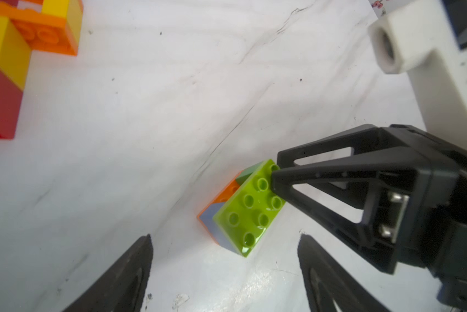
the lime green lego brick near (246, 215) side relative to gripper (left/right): Right
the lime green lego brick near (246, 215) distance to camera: 0.13 meters
